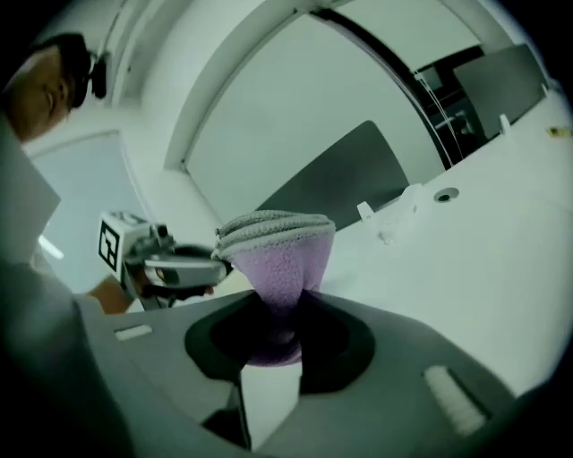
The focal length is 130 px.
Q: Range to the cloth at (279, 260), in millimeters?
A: about 82 mm
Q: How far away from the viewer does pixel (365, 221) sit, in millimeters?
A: about 391 mm
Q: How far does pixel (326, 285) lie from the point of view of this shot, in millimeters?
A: about 291 mm
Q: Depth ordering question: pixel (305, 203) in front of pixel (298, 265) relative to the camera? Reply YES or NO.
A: NO
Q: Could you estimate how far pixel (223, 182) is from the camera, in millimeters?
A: about 880 mm
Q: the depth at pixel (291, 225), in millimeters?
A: about 88 mm
